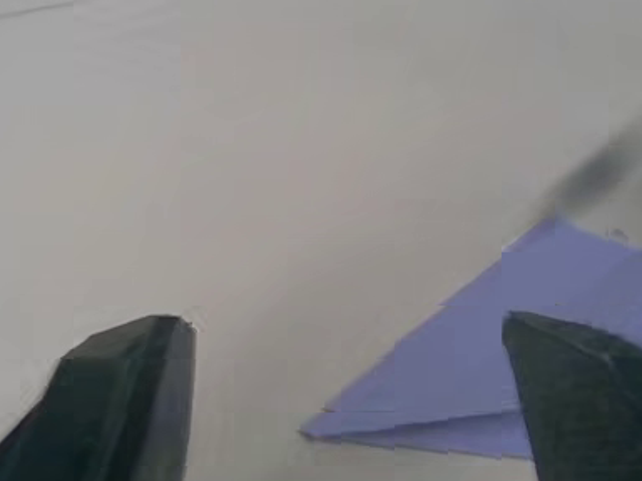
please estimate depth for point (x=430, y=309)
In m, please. It's about 0.231 m away.
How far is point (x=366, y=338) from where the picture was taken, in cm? Depth: 21.6 cm.
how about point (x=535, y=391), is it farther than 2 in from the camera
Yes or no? yes
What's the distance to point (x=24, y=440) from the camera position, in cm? I'd say 6.1 cm.
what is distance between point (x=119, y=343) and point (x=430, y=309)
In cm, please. Looks like 16.7 cm.
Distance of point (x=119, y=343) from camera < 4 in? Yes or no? yes
